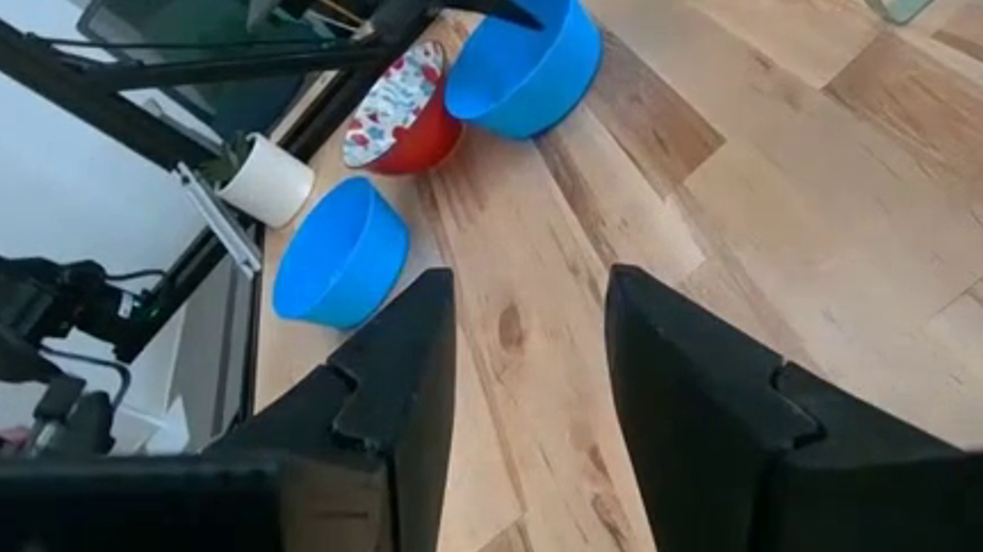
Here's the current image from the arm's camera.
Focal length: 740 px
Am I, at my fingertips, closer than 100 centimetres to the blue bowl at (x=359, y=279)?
yes
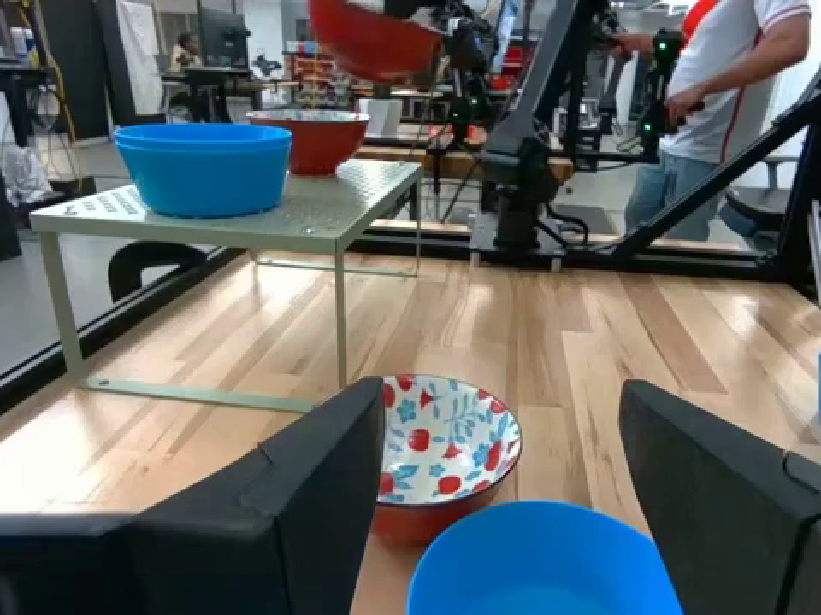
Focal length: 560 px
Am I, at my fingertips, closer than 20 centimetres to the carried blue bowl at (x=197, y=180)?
no
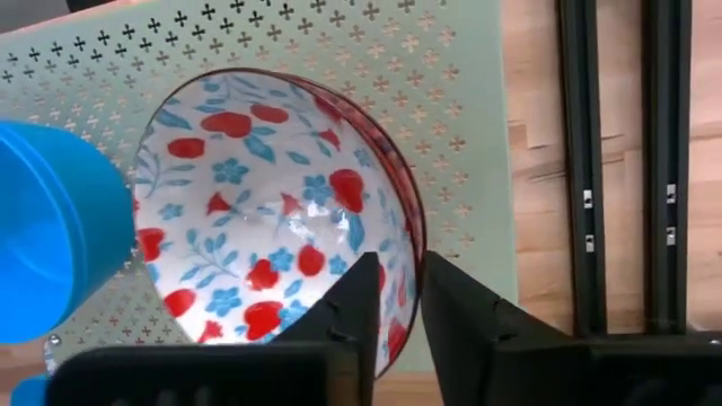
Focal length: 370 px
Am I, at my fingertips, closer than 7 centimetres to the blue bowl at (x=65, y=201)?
no
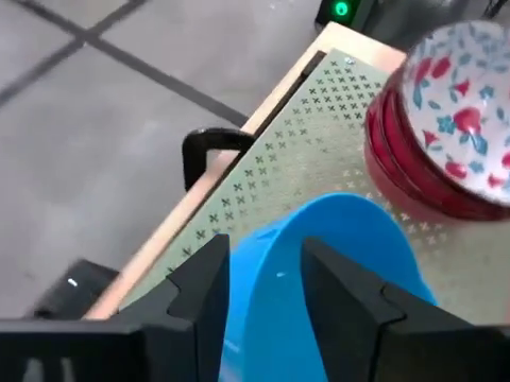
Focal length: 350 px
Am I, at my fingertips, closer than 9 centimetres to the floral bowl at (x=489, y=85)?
no
